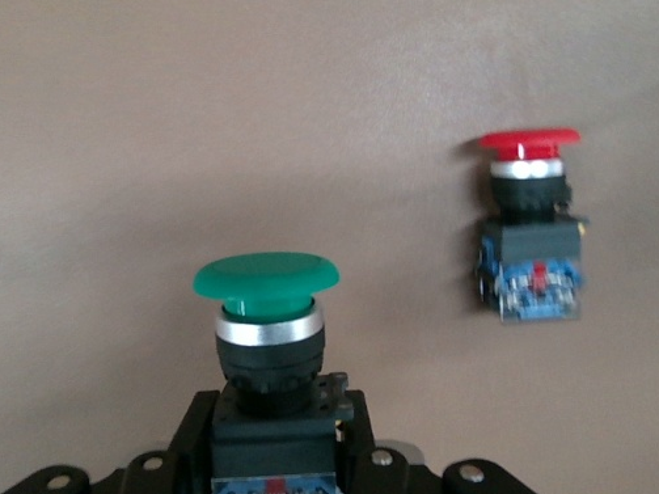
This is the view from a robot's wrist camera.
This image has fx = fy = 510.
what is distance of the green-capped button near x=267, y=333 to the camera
12.8 centimeters
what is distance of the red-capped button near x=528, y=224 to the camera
20.9 centimeters
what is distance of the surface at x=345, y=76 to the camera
22.2 centimeters
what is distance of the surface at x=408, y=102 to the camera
22.4 centimeters
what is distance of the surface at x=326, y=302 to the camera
23.9 centimeters
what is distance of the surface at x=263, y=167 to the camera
22.7 centimeters
